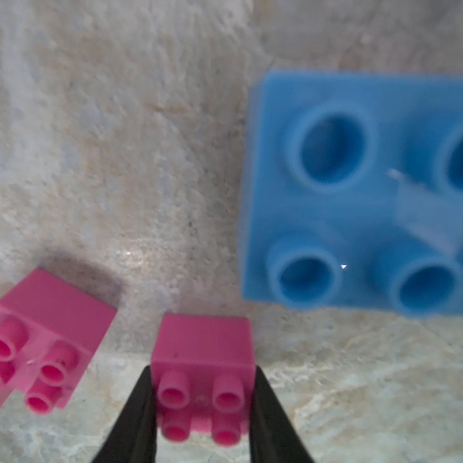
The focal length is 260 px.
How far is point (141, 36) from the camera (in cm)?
6.3
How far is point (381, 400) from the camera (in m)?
0.10
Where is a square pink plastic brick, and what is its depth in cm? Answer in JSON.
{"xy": [203, 365], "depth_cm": 7.7}
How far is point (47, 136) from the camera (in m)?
0.07
